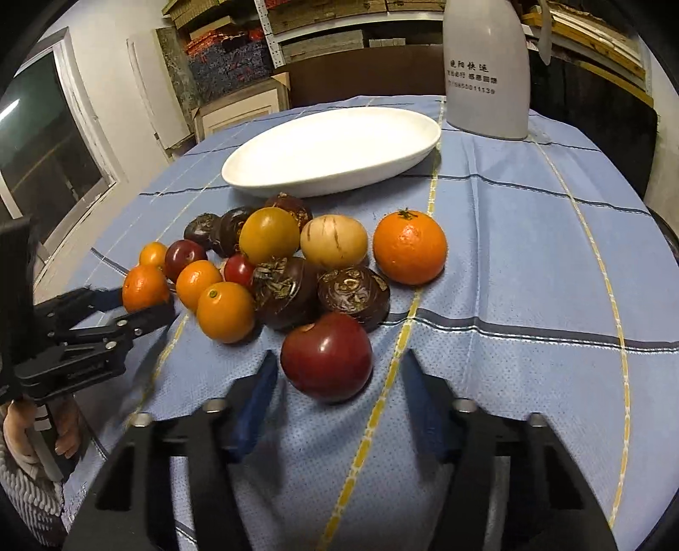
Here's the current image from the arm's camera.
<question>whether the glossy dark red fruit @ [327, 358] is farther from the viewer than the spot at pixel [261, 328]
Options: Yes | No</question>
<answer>No</answer>
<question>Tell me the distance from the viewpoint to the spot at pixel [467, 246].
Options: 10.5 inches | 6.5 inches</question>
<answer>6.5 inches</answer>
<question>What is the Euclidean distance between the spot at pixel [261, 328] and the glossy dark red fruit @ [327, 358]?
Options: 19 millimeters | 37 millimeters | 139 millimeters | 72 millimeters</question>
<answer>72 millimeters</answer>
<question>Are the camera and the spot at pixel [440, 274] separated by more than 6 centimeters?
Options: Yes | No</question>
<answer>Yes</answer>
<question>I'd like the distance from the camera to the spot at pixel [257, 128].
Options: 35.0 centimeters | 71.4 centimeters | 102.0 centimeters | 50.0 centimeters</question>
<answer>50.0 centimeters</answer>
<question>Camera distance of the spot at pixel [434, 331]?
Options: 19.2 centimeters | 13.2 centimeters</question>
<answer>13.2 centimeters</answer>
